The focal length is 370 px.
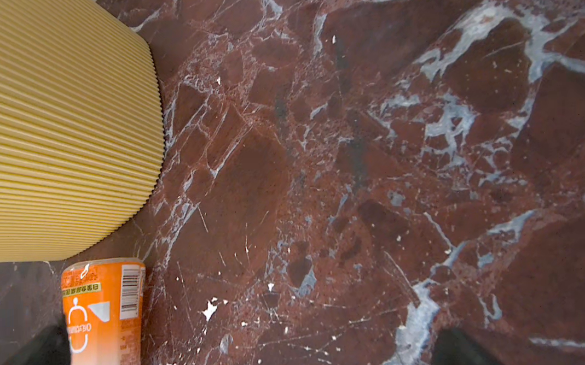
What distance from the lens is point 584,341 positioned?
173mm

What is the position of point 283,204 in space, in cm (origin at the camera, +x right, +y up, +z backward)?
(-0.7, -1.3, -24.9)

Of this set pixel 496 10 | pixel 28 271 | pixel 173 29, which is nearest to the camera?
pixel 496 10

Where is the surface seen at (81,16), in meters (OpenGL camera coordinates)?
(-0.172, 0.126, -0.268)

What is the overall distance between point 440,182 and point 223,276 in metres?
0.15

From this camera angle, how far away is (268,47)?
279 millimetres

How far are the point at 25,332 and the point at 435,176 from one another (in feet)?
1.33

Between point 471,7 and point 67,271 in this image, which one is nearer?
point 471,7

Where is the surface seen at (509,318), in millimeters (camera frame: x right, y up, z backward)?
(94, -55, -186)

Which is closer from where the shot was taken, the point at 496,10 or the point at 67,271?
the point at 496,10

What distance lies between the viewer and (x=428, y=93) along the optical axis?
8.55 inches

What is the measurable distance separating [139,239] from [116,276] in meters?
0.06

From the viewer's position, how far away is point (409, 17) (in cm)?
23.0

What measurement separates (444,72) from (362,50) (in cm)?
5.2

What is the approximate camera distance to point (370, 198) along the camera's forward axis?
22.3cm

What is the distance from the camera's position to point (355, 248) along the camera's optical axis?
0.22 m

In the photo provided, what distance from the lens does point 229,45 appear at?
0.30m

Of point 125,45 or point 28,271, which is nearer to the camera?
point 125,45

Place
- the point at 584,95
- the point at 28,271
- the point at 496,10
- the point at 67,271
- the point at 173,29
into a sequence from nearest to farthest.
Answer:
the point at 584,95 < the point at 496,10 < the point at 67,271 < the point at 173,29 < the point at 28,271

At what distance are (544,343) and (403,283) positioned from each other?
0.06 metres

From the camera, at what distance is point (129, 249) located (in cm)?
31.2

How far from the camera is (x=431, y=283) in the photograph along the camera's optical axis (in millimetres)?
202

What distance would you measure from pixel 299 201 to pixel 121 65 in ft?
0.62
